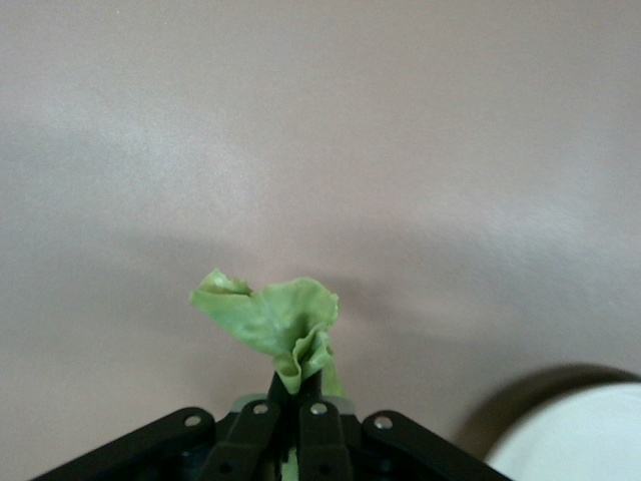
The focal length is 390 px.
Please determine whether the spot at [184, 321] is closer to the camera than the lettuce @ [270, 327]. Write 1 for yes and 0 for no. 0
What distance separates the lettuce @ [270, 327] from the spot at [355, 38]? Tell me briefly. Best guess: 19 cm.
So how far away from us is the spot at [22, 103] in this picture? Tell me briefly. Looks like 24 cm.
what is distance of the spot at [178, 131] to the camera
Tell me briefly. Around 24 cm.
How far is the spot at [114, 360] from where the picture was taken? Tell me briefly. About 25 cm.
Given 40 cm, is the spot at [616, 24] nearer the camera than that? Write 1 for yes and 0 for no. 1
